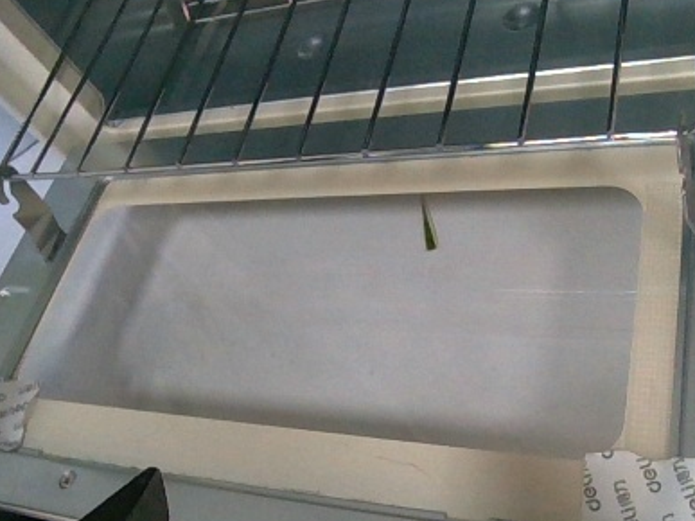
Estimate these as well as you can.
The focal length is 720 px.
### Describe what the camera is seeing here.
A metal wire rack sits above a grey panel with a cream border, with a small green sliver on the panel and printed tape at the lower corners.

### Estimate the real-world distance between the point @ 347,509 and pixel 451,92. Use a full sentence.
A straight line from the point @ 347,509 to pixel 451,92 would be 13.8 cm long.

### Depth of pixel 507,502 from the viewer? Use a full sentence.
Pixel 507,502 sits 17.4 cm from the camera.

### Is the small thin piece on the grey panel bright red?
No, it's green.

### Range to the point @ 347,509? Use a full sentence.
The depth at the point @ 347,509 is 18.8 cm.

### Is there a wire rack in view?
Yes, along the top.

